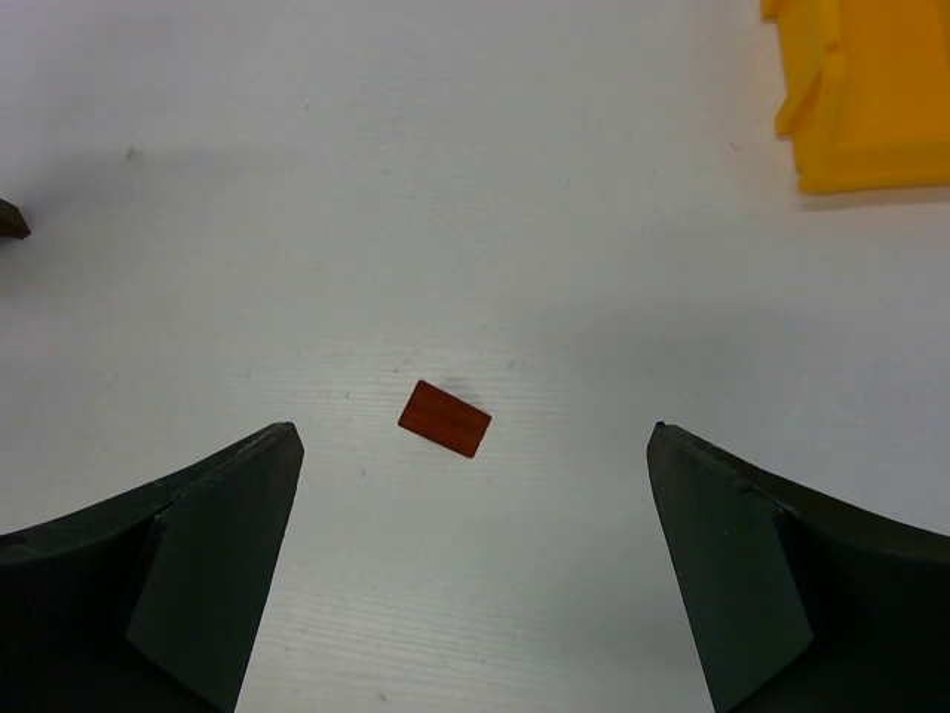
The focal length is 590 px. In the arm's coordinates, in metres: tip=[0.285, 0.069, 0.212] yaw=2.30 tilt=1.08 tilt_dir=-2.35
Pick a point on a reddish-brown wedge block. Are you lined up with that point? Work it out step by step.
Reddish-brown wedge block: at (437, 416)
Where the gripper would land if lowered straight down: (517, 463)
Gap right in the picture ≈ -0.045 m
Gap up in the picture ≈ 0.027 m
Picture right, in the arm's axes = (cos(yaw), sin(yaw)) = (cos(2.30), sin(2.30)) = (-0.666, 0.746)
Picture up, in the arm's axes = (-sin(yaw), cos(yaw)) = (-0.746, -0.666)
Move = gap right · picture right + gap up · picture up = -0.045 · (-0.666, 0.746) + 0.027 · (-0.746, -0.666) = (0.010, -0.052) m
Goal = tip + move = (0.285, 0.069) + (0.010, -0.052) = (0.295, 0.017) m
Distance to move = √(0.010² + (-0.052)²) = 0.053 m
Lined up (within 0.02 m)? 0.053 ≥ 0.02, so no
